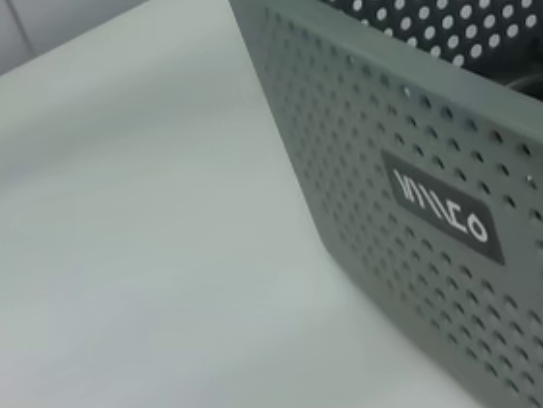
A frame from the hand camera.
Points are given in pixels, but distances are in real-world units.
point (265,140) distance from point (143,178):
6.8 cm.
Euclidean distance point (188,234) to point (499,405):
20.8 cm.
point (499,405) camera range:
39.4 cm.
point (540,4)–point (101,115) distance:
26.4 cm.
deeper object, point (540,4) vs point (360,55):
Point (540,4).
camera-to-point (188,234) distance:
56.0 cm.
